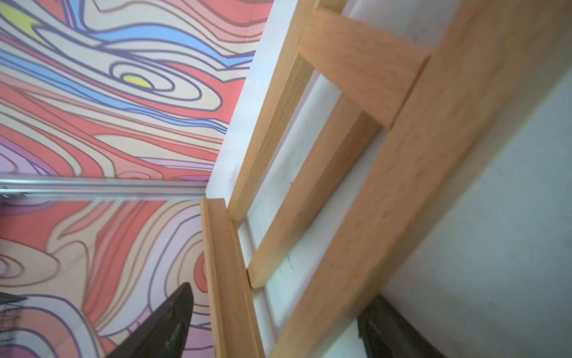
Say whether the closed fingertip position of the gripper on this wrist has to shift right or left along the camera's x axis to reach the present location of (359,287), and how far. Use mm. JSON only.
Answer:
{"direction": "right", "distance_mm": 29}

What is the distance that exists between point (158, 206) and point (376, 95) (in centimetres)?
54.2

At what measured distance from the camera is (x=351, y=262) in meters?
0.072

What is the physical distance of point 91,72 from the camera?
260 millimetres

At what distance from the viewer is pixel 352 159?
0.339ft

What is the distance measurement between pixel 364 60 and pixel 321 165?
1.99 inches

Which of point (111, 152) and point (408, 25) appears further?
point (111, 152)

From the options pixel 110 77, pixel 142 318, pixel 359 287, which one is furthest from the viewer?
pixel 142 318

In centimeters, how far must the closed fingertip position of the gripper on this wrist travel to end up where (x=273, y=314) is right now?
10.6

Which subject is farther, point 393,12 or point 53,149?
point 53,149

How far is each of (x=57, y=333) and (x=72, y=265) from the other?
99 millimetres

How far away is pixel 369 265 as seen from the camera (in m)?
0.066

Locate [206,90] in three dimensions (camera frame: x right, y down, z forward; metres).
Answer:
(-0.107, -0.127, 0.310)

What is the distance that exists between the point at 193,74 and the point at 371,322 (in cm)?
32.1

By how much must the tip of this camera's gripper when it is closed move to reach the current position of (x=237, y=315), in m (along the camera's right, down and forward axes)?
(-0.033, 0.056, 0.073)

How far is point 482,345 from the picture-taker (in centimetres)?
6.2

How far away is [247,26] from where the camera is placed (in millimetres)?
247

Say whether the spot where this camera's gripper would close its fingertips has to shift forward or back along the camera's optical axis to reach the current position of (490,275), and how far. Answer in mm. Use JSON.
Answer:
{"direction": "back", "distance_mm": 34}

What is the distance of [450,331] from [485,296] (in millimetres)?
17

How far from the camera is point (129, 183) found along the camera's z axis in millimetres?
457

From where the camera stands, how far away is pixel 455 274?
0.226 feet

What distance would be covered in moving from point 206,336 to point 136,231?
26.1cm

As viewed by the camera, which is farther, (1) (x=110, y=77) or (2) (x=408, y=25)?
(1) (x=110, y=77)

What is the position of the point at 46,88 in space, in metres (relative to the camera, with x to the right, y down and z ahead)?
(-0.305, -0.112, 0.265)

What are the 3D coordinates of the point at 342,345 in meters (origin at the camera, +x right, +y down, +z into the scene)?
(0.037, 0.085, 0.110)

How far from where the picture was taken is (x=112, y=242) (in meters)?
0.417

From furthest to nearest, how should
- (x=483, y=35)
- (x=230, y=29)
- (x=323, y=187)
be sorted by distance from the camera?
(x=230, y=29)
(x=323, y=187)
(x=483, y=35)
